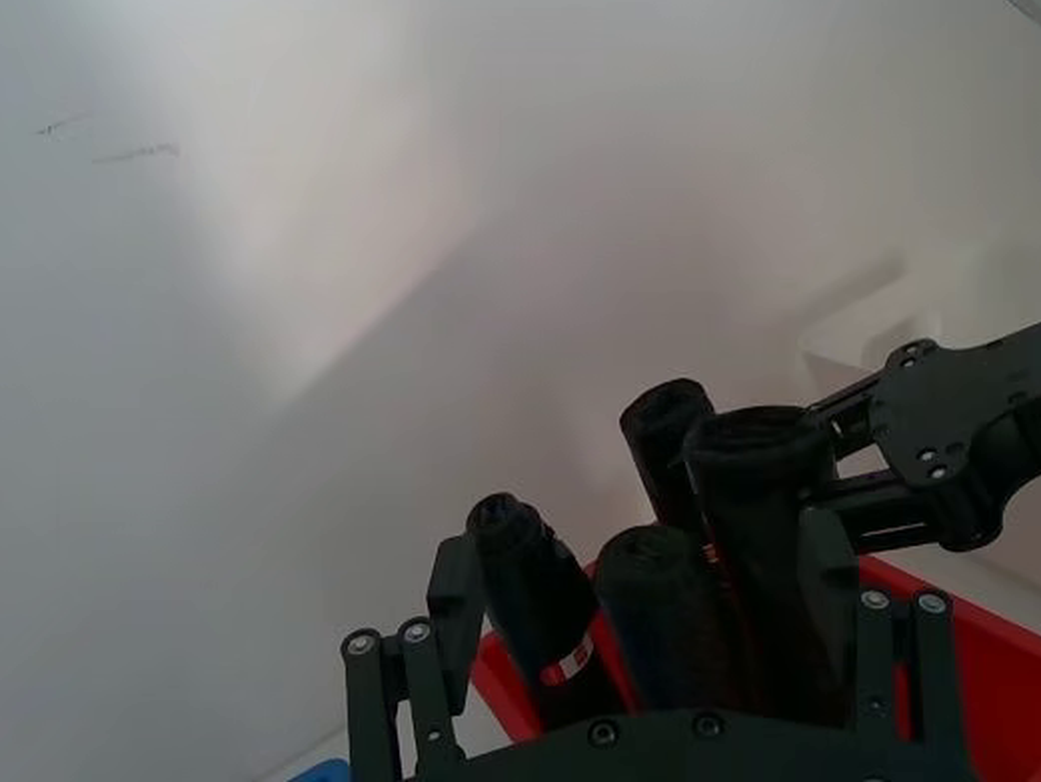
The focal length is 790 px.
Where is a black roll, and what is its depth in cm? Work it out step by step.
Location: (666, 621)
Edges: (618, 643), (723, 608)
Size in pixels = sqrt((723 - 618)**2 + (643 - 608)**2) = 111 px
Actual size ~ 3.7 cm
Distance from the camera = focal length * actual size / size in pixels = 790 * 3.7 / 111 = 26.3 cm
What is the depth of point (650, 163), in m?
0.53
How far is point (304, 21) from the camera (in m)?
0.42
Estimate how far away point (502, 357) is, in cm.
49.5
